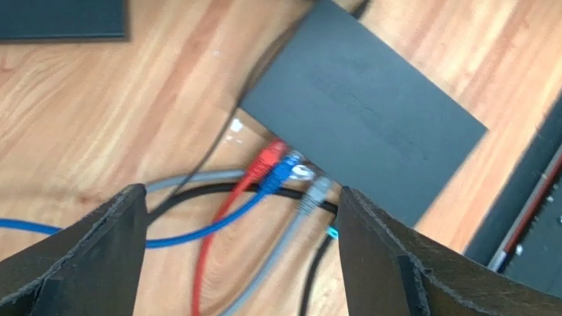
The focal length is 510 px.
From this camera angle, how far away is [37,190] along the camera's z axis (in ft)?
1.190

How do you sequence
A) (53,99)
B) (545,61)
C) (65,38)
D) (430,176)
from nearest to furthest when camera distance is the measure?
(65,38), (53,99), (430,176), (545,61)

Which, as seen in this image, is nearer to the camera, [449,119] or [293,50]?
[293,50]

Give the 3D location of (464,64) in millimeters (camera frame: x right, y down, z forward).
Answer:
(141, -73, 404)

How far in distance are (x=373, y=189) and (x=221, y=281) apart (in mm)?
136

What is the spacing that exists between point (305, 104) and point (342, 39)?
0.052 meters

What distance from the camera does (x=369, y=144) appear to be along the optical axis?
0.373 m

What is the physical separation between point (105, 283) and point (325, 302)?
328 mm

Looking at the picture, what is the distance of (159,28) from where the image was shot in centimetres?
36.3

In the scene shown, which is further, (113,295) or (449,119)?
(449,119)

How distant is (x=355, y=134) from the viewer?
1.213 feet

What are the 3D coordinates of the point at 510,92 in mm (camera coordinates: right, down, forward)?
(180, -52, 413)

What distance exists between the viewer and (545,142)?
1.394 ft

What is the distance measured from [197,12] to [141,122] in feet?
0.296

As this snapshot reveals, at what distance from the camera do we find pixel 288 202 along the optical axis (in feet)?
1.297

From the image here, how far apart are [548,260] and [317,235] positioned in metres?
0.193

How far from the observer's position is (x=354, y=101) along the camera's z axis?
367 millimetres

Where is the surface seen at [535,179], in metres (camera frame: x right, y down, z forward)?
(0.205, 0.017, 0.428)

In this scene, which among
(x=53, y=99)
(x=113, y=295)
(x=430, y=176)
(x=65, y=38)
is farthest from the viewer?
(x=430, y=176)

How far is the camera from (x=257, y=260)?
1.304 ft

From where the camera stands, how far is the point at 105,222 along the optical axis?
4.24 inches

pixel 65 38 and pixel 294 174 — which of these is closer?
pixel 65 38

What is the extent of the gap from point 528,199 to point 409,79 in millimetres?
153
